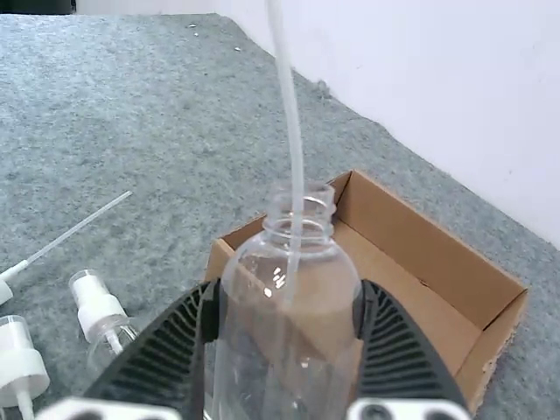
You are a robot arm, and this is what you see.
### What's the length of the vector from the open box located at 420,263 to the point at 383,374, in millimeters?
Close to 227 millimeters.

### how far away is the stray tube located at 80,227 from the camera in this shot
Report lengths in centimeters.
25 centimeters from the camera.

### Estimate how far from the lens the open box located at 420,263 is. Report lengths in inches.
It's about 12 inches away.

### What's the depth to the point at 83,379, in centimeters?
Estimated at 20 centimeters.

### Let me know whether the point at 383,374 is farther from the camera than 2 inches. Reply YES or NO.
YES

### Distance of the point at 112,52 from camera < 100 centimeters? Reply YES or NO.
YES

